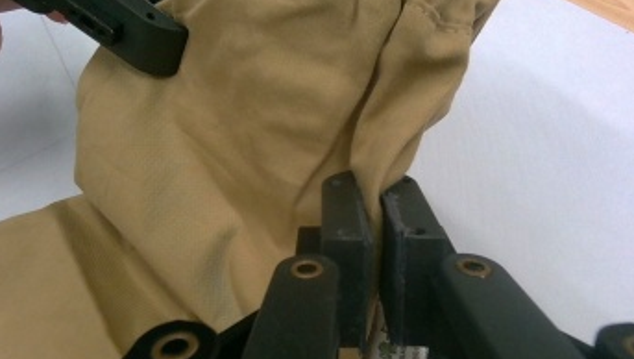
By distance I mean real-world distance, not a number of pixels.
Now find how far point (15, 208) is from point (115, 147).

around 5 in

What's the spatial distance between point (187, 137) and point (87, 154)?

around 2 in

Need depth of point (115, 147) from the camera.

around 6 in

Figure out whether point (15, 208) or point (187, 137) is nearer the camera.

point (187, 137)

